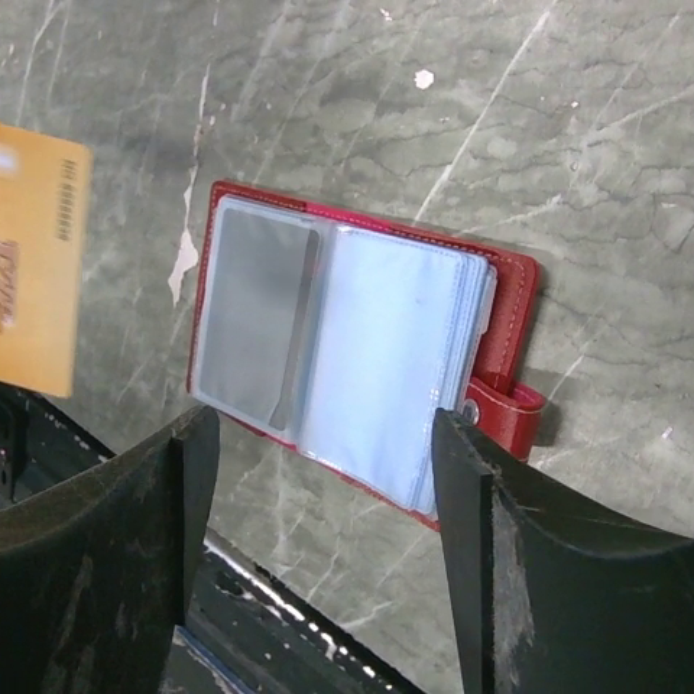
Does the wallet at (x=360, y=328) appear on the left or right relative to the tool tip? Right.
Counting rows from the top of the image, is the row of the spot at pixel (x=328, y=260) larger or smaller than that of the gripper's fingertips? Smaller.
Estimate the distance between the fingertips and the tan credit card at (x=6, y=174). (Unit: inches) Approximately 5.0 in.
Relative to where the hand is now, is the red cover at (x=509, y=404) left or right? Right.
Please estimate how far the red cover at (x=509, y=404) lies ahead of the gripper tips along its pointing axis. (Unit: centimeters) Approximately 2.8 cm.
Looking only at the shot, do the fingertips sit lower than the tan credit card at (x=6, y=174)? Yes.
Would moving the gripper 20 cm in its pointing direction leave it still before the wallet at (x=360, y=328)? No.
